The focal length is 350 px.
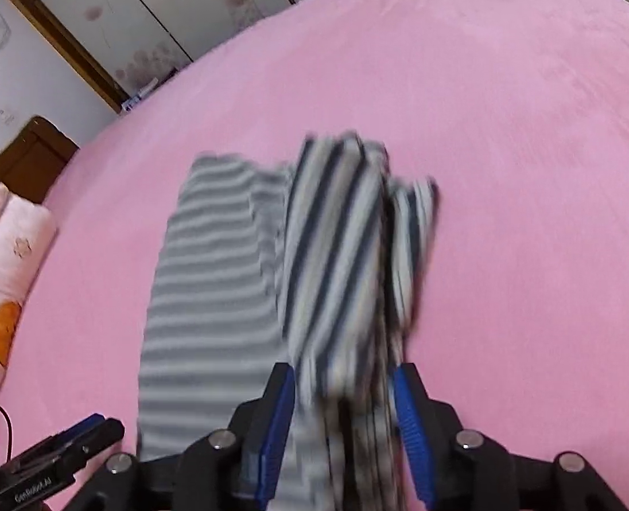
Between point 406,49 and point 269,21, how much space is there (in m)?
0.88

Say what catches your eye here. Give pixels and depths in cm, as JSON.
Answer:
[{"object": "striped garment", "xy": [239, 299], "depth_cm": 27.5}, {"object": "plush pink bedspread", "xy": [601, 207], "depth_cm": 16.9}]

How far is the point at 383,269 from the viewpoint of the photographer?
0.707 feet

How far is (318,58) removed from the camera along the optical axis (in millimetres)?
542

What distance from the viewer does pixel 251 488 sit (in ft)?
0.21

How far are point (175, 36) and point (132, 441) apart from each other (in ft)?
7.38

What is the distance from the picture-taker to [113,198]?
73.8 centimetres

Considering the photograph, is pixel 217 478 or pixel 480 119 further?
pixel 480 119

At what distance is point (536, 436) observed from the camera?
0.13m

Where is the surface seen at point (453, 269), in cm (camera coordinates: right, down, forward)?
(8.7, 0.8, 20.8)

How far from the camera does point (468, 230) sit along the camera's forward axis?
0.22 metres

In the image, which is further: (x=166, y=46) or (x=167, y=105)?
(x=166, y=46)

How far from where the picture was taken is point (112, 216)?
0.66 m

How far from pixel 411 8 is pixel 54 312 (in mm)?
929

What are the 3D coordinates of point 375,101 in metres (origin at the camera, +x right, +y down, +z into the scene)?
(0.064, -0.173, 0.362)

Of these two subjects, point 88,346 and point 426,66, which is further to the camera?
point 88,346

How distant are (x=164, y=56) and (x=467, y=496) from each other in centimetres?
248.3

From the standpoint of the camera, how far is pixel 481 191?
22.7 centimetres
